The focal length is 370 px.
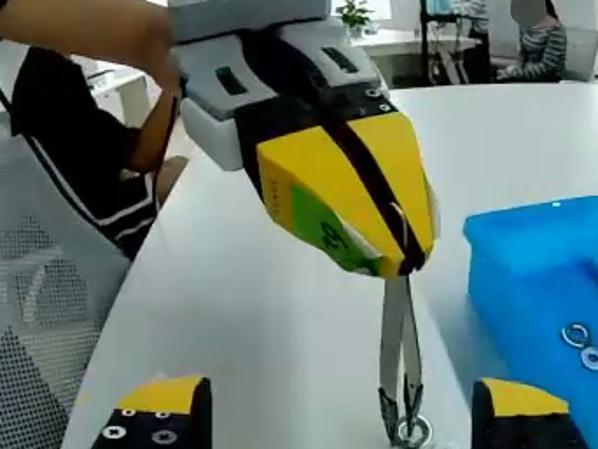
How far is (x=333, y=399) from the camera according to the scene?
0.574ft

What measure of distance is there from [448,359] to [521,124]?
0.455m

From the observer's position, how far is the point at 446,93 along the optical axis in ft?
2.242

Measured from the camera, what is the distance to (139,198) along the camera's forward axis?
0.755 meters

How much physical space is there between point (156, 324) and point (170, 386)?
0.165 m

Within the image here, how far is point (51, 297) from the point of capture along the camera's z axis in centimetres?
24.1

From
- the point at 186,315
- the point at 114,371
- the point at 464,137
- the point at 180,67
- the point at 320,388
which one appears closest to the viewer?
the point at 180,67

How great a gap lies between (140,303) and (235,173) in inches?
9.21

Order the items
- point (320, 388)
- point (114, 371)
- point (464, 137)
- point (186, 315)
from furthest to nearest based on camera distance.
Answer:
1. point (464, 137)
2. point (186, 315)
3. point (114, 371)
4. point (320, 388)

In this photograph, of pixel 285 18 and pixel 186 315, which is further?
pixel 186 315

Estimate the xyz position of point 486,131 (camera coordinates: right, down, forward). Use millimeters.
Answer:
(265, -133, 466)

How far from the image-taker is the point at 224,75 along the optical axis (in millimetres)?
131

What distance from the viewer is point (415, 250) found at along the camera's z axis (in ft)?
0.289

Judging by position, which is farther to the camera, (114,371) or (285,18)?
(114,371)

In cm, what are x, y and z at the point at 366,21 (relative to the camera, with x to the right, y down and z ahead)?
(54.3, -176.9, 283.3)

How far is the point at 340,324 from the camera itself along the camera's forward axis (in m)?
0.221

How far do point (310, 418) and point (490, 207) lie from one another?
0.244m

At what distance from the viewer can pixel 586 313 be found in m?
0.173

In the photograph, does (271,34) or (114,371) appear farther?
(114,371)

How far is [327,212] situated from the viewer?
9.1 cm

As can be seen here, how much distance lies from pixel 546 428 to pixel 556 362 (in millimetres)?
65

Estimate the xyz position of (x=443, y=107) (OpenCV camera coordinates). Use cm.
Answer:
(25.3, -21.0, 59.9)

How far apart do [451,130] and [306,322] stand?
0.392 m
